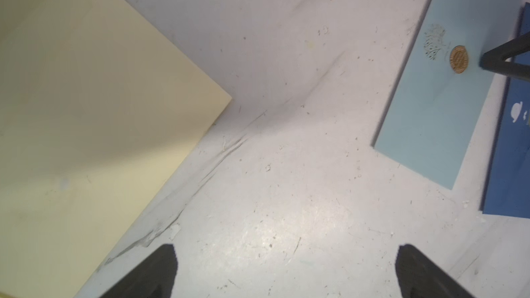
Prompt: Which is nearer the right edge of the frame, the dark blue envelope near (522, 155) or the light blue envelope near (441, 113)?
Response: The dark blue envelope

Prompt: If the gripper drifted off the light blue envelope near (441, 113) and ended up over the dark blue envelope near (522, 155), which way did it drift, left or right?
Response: Right

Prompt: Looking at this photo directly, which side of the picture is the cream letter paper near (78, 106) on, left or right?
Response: Left

